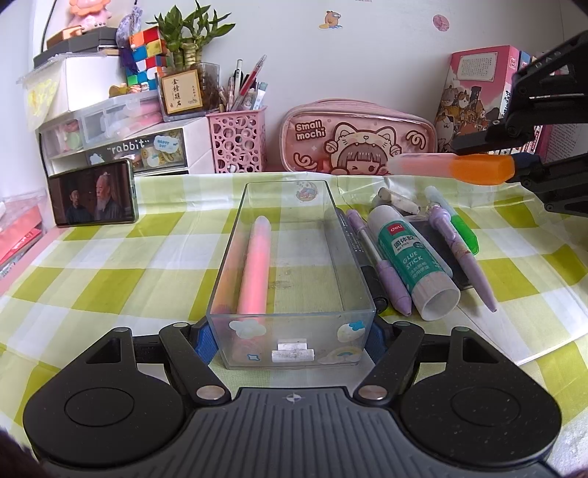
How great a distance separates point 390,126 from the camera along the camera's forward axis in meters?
0.32

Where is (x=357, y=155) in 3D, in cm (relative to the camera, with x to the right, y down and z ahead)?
(8.2, -11.9, 33.7)

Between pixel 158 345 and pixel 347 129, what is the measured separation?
0.32 m

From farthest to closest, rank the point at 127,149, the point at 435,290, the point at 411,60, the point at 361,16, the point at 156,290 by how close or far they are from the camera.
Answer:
1. the point at 411,60
2. the point at 361,16
3. the point at 127,149
4. the point at 156,290
5. the point at 435,290

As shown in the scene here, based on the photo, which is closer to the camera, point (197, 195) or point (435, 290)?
point (435, 290)

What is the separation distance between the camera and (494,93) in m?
0.23

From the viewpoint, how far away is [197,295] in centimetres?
18.2

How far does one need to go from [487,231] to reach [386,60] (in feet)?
0.97

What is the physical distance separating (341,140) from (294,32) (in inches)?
7.66

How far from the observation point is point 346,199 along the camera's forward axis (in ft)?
1.00

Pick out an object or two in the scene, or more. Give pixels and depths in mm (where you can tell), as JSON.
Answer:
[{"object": "clear plastic box", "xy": [290, 265]}, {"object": "glue stick", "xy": [411, 257], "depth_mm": 173}, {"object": "pink pen", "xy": [253, 265], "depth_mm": 183}, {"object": "checked cloth", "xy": [110, 265], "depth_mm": 212}]

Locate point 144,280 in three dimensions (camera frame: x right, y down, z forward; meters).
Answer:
(-0.118, 0.026, 0.195)

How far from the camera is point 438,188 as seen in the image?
0.29 meters

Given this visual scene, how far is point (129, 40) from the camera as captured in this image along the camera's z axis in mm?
260

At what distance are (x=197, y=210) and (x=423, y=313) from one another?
25.2 cm

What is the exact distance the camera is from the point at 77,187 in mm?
263

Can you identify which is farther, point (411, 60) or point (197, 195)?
point (411, 60)

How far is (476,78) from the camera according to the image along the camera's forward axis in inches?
10.16
